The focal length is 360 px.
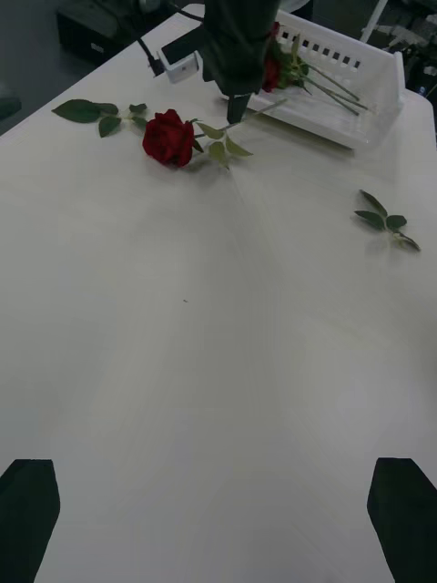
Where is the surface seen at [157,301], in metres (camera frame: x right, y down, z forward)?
(-0.070, 0.011, 0.430)

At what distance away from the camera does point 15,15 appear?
7.231 ft

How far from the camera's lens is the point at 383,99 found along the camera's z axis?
738 mm

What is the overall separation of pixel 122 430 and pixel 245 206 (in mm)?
370

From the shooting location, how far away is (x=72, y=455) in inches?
12.64

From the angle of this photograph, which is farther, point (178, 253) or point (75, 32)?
point (75, 32)

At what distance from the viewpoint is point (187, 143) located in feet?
1.829

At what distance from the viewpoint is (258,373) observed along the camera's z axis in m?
0.407

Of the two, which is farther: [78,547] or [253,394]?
[253,394]

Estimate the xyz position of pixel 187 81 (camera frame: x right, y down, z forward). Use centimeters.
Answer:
(-6.1, -43.5, 73.3)

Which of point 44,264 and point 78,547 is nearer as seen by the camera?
point 78,547

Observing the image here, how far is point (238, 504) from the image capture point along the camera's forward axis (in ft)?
1.078

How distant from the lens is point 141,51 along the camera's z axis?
76.0 centimetres

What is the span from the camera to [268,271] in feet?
1.624

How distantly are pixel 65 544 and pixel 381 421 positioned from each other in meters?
0.340

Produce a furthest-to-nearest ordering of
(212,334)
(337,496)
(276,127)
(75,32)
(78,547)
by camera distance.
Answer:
(75,32)
(276,127)
(212,334)
(337,496)
(78,547)

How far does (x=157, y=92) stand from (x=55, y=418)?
0.616 metres

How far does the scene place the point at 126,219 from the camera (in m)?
0.490

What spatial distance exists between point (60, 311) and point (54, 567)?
0.760 ft

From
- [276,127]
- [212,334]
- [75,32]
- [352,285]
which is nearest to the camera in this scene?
[212,334]

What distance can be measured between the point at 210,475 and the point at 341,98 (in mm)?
850

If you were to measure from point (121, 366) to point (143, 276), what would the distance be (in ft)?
0.393

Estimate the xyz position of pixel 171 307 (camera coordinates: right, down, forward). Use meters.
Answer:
(-0.054, 0.019, 0.429)
